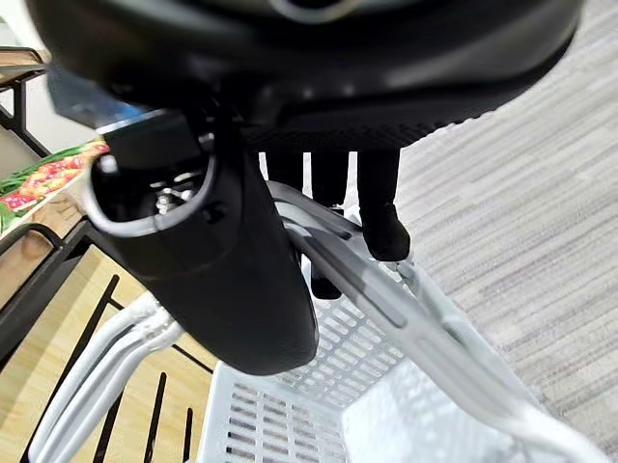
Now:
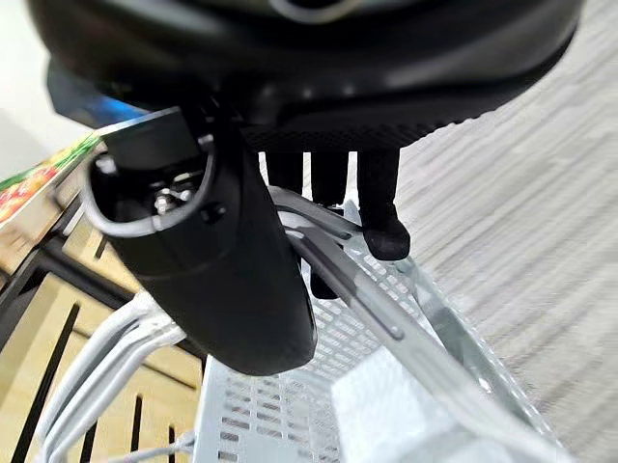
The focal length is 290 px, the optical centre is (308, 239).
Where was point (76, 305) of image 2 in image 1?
[116, 276]
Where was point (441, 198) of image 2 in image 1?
[493, 211]
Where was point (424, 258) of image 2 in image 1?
[467, 274]
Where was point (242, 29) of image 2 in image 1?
on the gripper
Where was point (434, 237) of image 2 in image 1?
[480, 252]
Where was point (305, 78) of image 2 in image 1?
on the gripper
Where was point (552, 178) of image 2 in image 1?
out of view
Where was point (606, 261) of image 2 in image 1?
out of view
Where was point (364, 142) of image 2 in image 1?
on the gripper
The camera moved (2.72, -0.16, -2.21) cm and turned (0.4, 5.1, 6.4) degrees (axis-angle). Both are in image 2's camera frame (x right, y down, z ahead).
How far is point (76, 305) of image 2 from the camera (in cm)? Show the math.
Same point in image 1: (116, 276)
Lens distortion: small
Corrected for the turn = (116, 276) rotated by (-0.4, -5.1, -6.4) degrees = (82, 305)
Shift in x = 82 − 76 = 6 px, too small to triangulate
Estimated depth ≈ 65.3 cm
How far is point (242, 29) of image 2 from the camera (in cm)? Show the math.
Same point in image 1: it moves with the camera, so can't triangulate
Estimated depth ≈ 4.5 cm
